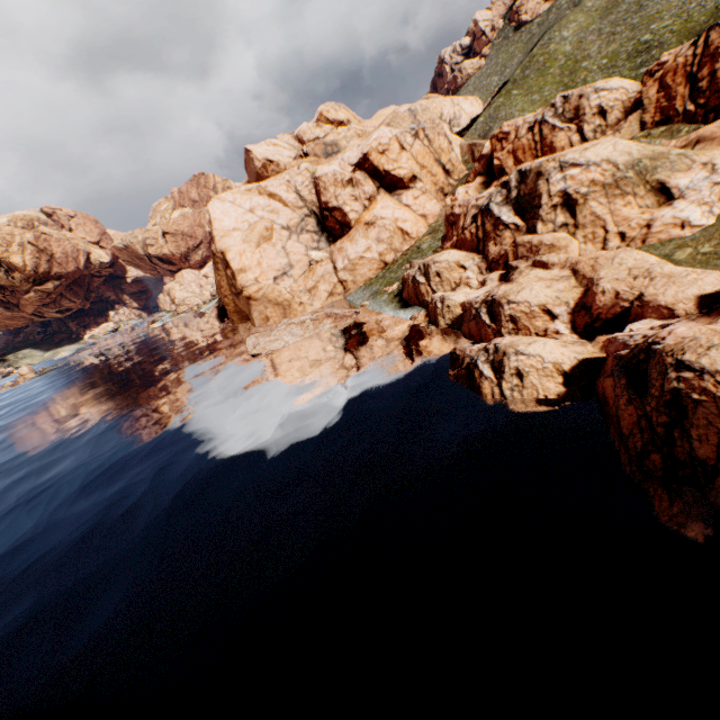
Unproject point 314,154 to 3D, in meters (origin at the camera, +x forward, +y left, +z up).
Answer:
(64.88, 8.21, 37.00)

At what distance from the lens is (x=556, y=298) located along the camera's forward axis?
66.0 feet

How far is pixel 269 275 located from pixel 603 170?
43974 mm

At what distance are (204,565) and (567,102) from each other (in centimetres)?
5981

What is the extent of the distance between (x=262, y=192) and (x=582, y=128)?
148 feet

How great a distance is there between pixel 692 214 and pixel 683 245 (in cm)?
255

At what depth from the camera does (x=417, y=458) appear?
51.9ft

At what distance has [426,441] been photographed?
16.7m

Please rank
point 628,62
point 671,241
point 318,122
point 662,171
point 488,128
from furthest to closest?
point 318,122, point 488,128, point 628,62, point 662,171, point 671,241

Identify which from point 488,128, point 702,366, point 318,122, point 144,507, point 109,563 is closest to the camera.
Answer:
point 702,366

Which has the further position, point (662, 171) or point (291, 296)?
point (291, 296)

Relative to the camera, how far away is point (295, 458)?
18906mm

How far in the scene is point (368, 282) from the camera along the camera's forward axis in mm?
49938

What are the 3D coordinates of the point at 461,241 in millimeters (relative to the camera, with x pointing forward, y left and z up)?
(32750, -9262, 10797)

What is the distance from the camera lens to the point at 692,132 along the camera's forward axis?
31.8 m

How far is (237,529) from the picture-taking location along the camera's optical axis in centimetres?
1544

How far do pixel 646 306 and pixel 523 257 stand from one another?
11.4m

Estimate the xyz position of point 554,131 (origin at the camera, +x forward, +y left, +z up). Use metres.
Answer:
(44.88, -24.19, 28.54)

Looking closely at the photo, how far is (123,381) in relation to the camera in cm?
4875

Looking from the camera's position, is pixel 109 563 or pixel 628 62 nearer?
pixel 109 563

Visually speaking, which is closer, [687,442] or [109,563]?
[687,442]

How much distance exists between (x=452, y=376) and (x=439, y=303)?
32.8ft

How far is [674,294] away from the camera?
15445 millimetres
